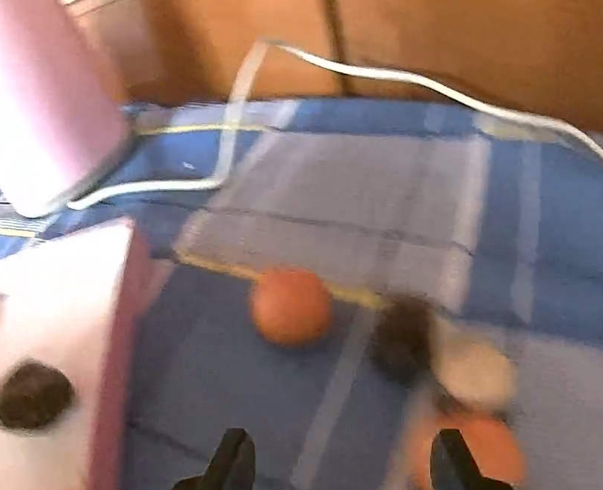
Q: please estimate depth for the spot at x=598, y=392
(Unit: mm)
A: 172
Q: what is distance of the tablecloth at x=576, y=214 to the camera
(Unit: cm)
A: 24.4
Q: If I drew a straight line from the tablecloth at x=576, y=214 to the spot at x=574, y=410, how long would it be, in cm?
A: 12.7
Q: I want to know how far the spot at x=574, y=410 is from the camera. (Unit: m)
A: 0.170
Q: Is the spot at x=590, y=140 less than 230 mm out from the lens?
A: no
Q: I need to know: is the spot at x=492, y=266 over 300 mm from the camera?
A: no
